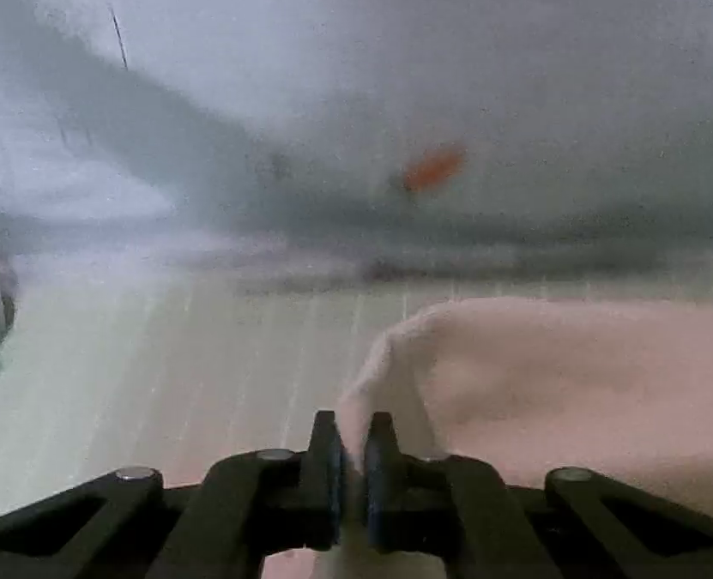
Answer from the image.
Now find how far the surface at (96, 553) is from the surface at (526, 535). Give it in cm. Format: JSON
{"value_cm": 5.5}

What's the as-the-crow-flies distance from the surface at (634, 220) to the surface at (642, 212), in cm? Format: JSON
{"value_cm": 1.0}

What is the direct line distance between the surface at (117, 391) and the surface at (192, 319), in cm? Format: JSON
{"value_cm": 9.7}

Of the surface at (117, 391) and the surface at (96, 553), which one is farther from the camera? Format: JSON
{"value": "surface at (117, 391)"}

